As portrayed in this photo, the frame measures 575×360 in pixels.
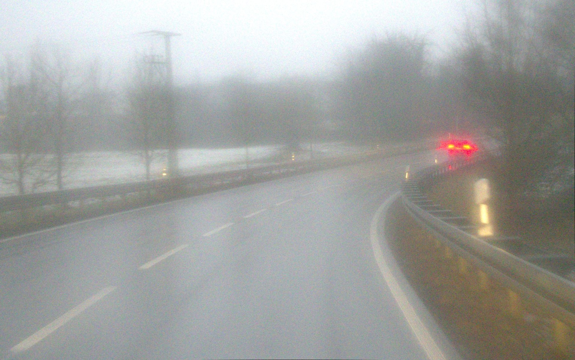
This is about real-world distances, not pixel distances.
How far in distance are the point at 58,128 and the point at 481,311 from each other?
87.1 ft

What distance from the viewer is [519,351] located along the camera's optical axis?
345 inches

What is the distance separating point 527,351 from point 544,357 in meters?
0.51

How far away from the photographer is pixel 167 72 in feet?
165

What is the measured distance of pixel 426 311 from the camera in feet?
34.7

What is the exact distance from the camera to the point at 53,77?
36.3 metres

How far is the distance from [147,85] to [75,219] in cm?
2473

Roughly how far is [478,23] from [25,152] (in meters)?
16.2

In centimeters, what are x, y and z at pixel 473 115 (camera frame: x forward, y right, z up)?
(983, 180, 58)

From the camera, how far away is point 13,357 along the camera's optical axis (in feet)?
25.8

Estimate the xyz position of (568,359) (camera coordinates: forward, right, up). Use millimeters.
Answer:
(8182, 2260, -1446)

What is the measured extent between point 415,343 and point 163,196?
26634 mm

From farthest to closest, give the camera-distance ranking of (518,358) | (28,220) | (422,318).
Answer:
(28,220) → (422,318) → (518,358)

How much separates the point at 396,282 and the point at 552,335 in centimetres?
397

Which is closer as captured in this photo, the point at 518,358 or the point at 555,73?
the point at 518,358

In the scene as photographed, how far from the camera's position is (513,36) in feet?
116

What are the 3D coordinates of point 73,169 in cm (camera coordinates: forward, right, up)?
(3605, -746, 23)

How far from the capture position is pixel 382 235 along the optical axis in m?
21.3

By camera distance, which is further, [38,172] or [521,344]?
[38,172]

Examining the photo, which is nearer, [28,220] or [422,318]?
[422,318]

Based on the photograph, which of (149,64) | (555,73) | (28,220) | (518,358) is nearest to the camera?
(518,358)

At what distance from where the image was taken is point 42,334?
8.72 m

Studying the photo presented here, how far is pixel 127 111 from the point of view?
4998 centimetres
